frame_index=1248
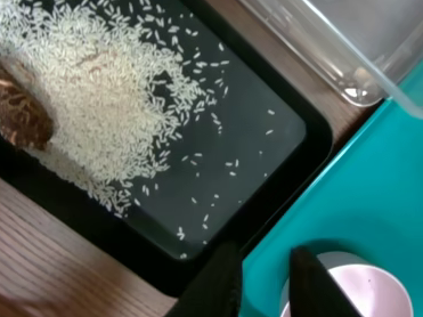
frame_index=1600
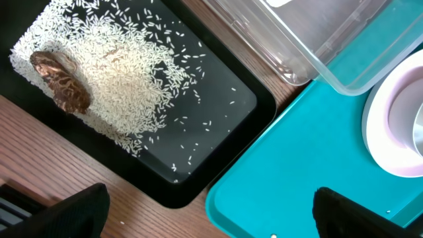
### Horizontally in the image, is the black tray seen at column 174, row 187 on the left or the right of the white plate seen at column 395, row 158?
Left

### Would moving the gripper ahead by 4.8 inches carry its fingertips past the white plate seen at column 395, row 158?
No

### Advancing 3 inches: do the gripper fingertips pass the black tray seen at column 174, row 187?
No

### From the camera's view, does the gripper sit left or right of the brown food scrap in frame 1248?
Right

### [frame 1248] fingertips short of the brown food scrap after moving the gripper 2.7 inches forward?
Yes

